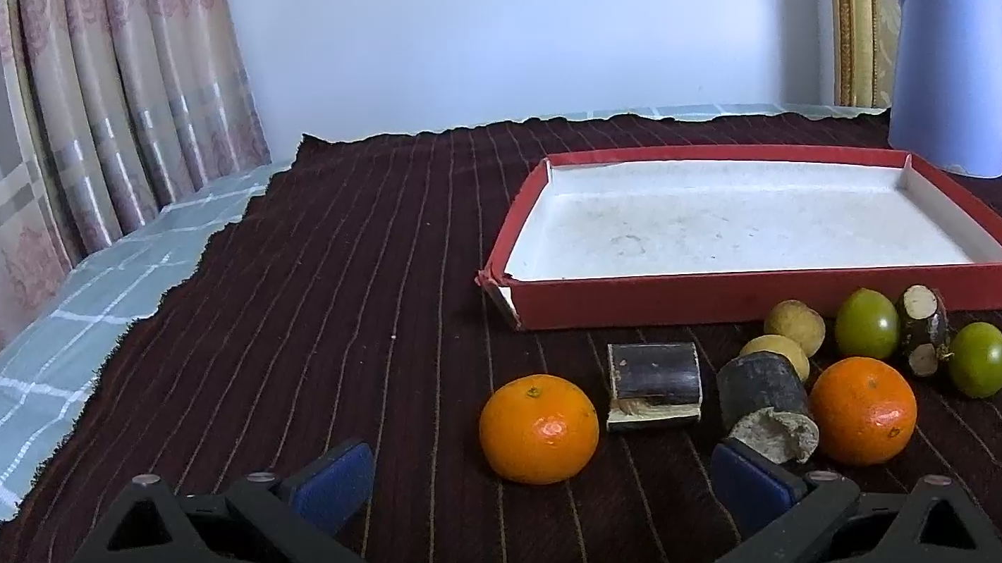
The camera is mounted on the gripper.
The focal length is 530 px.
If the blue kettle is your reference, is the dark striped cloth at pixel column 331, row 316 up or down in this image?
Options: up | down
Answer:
down
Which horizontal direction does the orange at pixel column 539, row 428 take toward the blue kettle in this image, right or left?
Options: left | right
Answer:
right
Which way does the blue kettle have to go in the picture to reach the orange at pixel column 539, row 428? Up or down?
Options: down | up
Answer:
down
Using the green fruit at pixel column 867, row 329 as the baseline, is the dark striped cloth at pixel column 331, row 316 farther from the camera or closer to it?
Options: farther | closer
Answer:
farther
